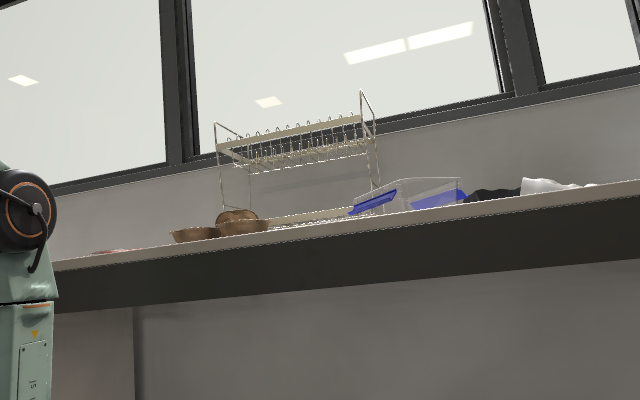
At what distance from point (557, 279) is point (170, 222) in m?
1.286

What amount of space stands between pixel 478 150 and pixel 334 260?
83.6 cm

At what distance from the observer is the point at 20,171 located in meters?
0.505

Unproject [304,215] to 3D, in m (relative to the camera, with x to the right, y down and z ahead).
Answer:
(-0.039, 0.039, 1.059)

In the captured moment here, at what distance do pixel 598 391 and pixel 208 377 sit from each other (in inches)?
45.96

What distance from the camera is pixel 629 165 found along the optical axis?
1143mm

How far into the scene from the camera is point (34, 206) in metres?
0.505

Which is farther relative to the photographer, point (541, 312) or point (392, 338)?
point (392, 338)

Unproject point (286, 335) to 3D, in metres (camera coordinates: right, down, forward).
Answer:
(-0.110, 0.444, 1.364)

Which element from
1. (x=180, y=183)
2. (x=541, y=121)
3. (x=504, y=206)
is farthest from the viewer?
(x=180, y=183)

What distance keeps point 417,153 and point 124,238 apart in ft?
3.729

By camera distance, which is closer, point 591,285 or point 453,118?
point 591,285

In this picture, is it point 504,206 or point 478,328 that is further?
point 478,328

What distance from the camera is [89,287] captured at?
72.9 centimetres

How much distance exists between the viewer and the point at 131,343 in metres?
1.473

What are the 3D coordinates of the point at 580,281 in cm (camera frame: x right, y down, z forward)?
(71.4, 22.4, 114.1)

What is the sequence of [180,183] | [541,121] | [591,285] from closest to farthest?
[591,285] → [541,121] → [180,183]

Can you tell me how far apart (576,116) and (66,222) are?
1.868 m

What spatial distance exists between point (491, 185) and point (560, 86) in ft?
1.167

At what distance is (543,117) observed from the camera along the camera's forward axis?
122.3cm

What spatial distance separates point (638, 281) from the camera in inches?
43.42

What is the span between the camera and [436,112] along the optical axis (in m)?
1.329

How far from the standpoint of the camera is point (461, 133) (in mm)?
1285
